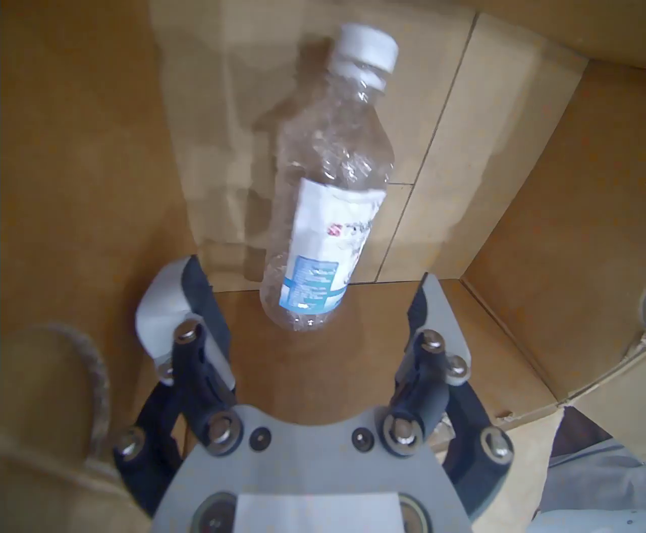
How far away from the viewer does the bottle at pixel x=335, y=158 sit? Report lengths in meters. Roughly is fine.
0.12
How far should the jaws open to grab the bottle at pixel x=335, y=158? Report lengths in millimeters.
59
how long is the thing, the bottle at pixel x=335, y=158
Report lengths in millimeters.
176
